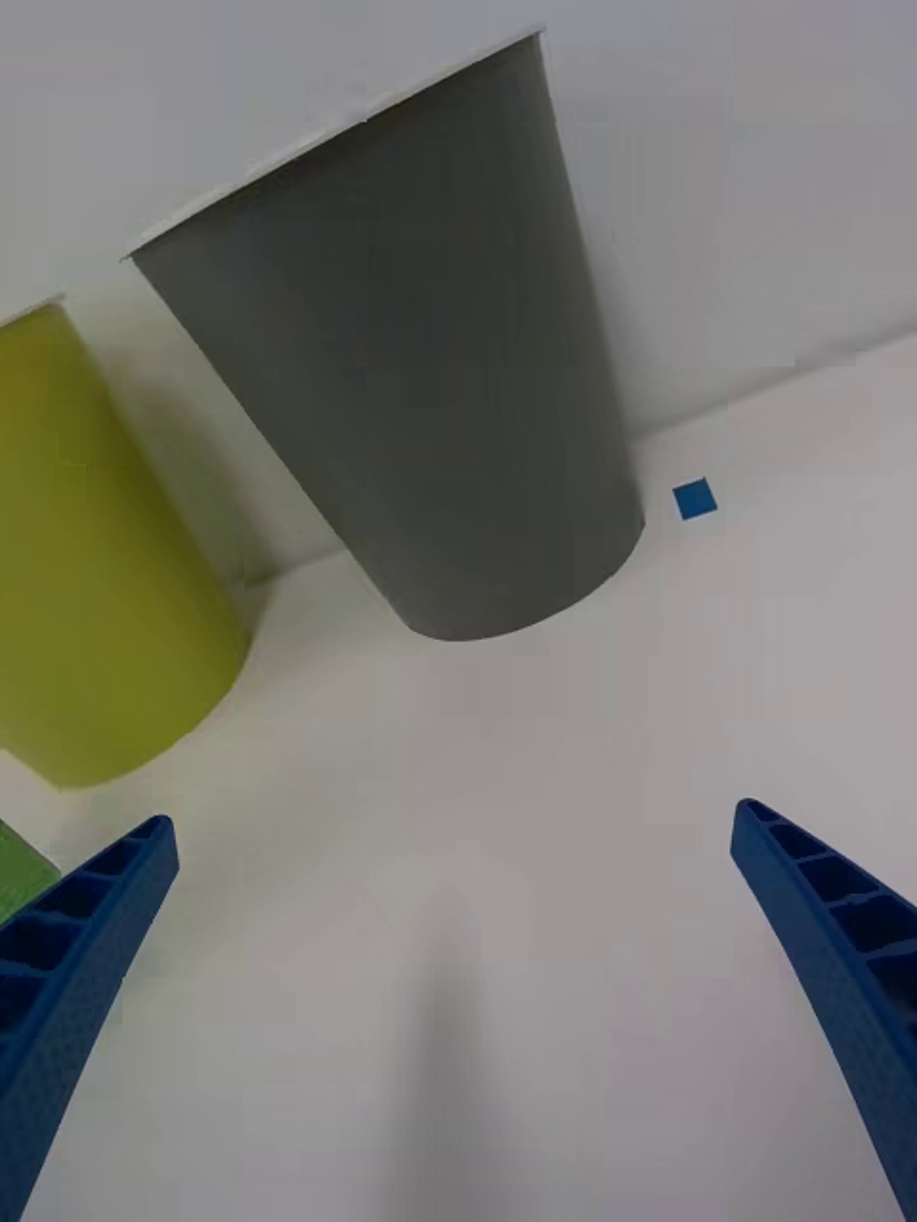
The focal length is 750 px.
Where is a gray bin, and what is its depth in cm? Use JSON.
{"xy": [425, 325], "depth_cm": 29.4}
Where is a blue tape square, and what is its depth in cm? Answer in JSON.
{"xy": [696, 499], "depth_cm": 41.4}
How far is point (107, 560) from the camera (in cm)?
39.6
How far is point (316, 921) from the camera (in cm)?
28.9
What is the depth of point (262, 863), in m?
0.327
